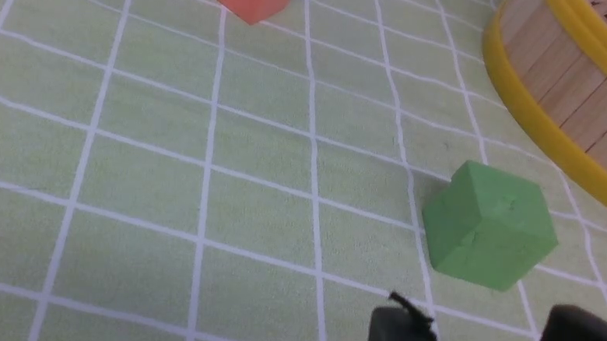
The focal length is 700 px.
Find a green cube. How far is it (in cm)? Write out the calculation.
Pixel: (489, 223)
Opposite edges: (424, 206), (552, 248)
Size in pixels = sqrt((552 - 424)^2 + (248 - 206)^2) = 135 px
True size ≈ 5.3 cm
Depth = focal length * true size / size in pixels = 700 * 5.3 / 135 = 27.5 cm
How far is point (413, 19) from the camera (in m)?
0.433
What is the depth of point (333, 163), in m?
0.314
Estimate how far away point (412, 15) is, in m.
0.436
